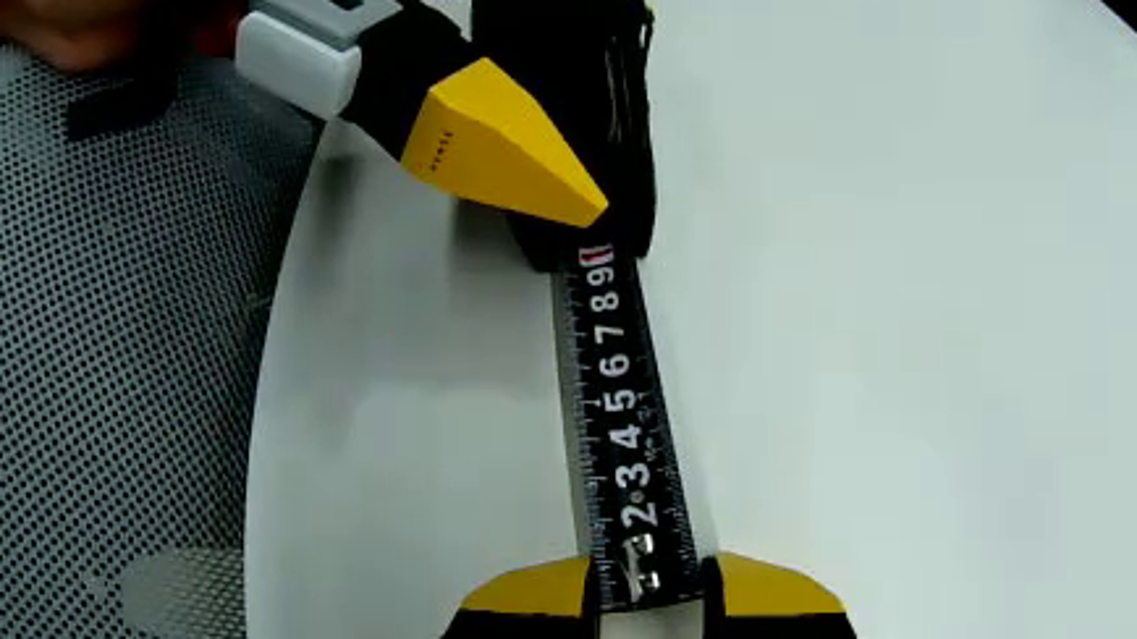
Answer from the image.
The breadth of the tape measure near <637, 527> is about 2.3 cm.
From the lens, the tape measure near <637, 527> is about 11.0 cm away.
